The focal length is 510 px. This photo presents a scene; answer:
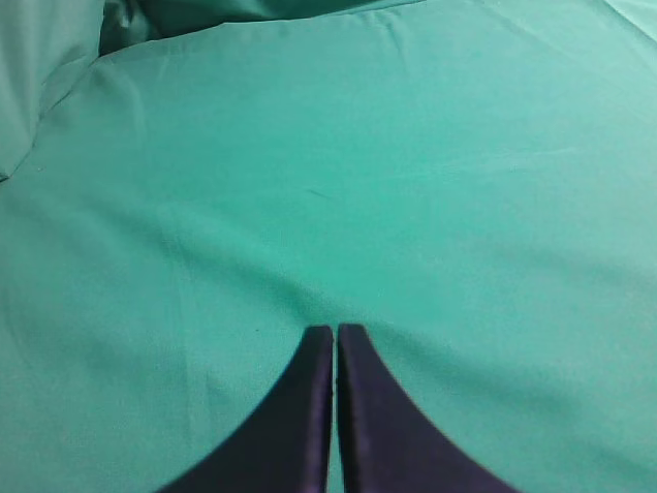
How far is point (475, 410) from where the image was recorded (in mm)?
242

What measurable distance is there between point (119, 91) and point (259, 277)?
274 mm

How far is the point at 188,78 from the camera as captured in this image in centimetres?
47.4

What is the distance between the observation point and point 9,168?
0.387m

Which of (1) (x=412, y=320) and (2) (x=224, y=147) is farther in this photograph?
(2) (x=224, y=147)

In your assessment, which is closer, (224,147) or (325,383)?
(325,383)

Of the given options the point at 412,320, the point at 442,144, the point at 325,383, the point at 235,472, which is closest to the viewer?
the point at 235,472

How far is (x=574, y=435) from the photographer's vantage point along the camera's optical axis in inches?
9.08

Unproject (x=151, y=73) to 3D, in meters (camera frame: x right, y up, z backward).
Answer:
(-0.170, 0.166, -0.486)

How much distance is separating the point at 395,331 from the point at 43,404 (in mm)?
185

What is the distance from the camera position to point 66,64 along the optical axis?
18.13 inches

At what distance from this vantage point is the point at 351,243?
318mm

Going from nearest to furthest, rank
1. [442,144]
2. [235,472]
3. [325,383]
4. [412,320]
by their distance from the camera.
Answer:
[235,472], [325,383], [412,320], [442,144]

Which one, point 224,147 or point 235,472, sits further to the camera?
point 224,147

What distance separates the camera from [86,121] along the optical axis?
1.434ft

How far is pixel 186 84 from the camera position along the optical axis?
468mm

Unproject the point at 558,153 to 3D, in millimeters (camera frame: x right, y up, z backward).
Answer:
(162, 66, -359)

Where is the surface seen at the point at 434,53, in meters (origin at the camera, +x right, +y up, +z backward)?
(0.098, 0.178, -0.466)

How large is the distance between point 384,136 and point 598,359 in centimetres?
21.4

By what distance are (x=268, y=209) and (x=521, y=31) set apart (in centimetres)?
31.8

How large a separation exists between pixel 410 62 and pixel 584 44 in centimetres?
15.8

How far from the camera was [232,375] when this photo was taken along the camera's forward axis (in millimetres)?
264

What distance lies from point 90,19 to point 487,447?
0.496 m
